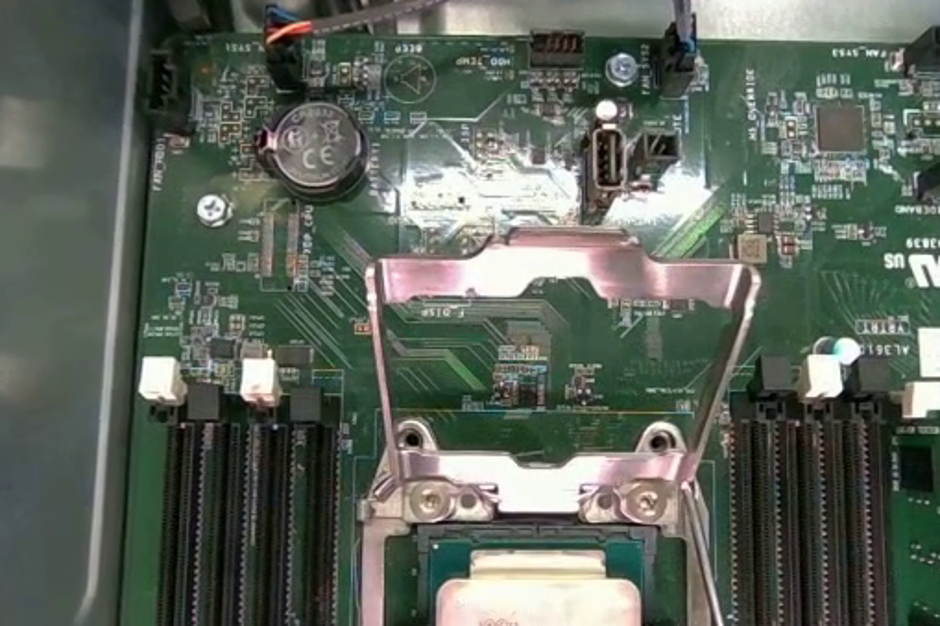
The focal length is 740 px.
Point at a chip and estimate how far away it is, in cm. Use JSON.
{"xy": [839, 119], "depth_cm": 17.2}
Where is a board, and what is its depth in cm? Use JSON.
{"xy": [802, 144], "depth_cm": 17.2}
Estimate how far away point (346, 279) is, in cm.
16.8
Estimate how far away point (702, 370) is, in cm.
16.6
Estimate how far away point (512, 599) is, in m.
0.149
